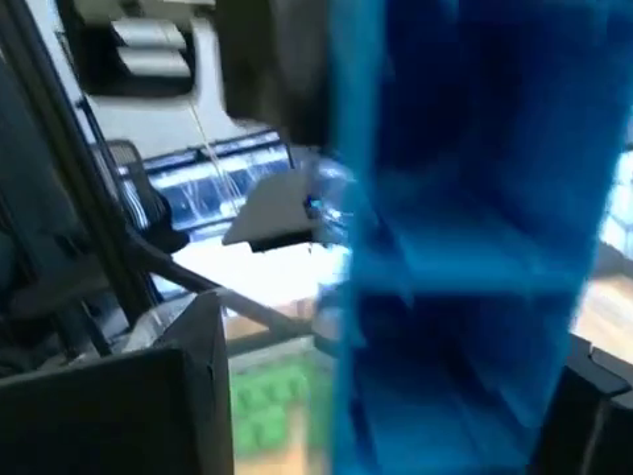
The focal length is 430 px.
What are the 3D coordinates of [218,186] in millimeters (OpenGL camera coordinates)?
(-678, 357, -3086)

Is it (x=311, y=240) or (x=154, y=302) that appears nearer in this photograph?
(x=154, y=302)

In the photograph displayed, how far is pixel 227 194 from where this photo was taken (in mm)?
3113

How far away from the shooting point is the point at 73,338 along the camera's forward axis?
2.50 m

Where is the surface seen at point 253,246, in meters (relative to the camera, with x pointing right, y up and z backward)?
(-0.146, -0.020, -1.047)

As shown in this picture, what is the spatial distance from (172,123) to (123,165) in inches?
17.46

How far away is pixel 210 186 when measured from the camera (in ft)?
10.10

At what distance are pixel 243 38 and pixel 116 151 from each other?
285.7 centimetres

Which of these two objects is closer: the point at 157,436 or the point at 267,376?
the point at 157,436

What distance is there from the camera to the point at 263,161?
10.075ft

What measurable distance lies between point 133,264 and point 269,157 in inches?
100.58

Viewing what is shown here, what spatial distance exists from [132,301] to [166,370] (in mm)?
598

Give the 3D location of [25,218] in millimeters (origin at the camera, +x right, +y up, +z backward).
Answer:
(-1416, 94, -2238)

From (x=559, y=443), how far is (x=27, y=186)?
2781 millimetres

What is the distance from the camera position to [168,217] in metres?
2.77

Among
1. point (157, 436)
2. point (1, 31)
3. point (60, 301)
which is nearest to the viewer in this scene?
point (157, 436)

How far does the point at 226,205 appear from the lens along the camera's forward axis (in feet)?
10.28

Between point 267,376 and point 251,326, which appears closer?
point 267,376

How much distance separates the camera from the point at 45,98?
50.6 centimetres

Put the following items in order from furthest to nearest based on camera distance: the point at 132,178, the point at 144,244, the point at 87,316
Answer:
the point at 132,178 > the point at 87,316 > the point at 144,244

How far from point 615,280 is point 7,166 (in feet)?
8.67

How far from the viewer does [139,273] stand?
0.59 metres

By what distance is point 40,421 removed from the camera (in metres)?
0.05
